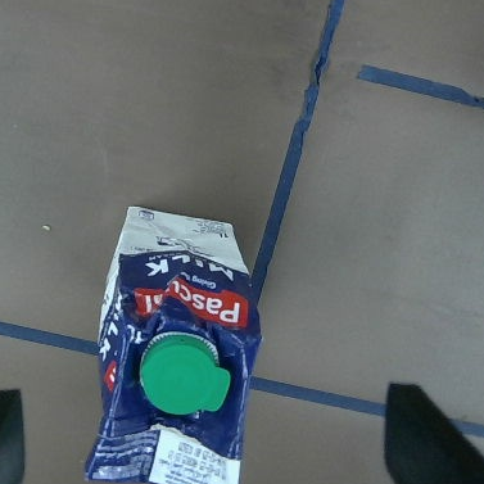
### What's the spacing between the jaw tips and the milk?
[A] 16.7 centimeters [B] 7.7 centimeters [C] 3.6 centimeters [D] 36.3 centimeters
[B] 7.7 centimeters

